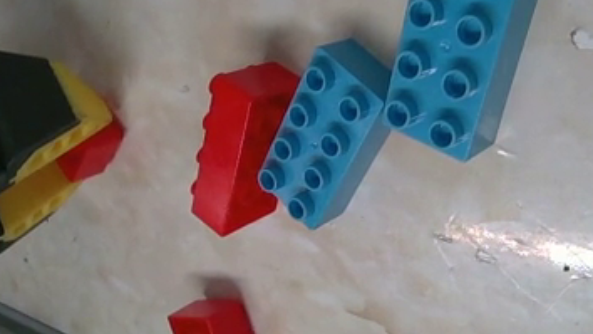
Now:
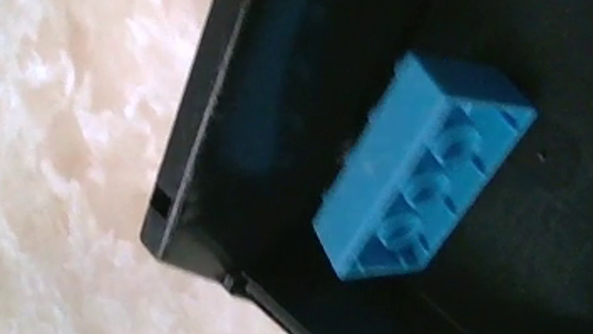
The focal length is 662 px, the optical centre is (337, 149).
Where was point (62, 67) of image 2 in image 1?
out of view
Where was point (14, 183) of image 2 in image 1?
out of view
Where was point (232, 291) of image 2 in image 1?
out of view
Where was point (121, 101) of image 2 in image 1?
out of view
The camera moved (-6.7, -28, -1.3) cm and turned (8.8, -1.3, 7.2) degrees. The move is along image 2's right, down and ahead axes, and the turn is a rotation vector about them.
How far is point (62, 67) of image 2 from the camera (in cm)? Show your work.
Match in image 1: out of view, so can't triangulate
Estimated depth ≈ 31.4 cm
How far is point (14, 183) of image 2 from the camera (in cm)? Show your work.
Match in image 1: out of view, so can't triangulate
Estimated depth ≈ 37.0 cm
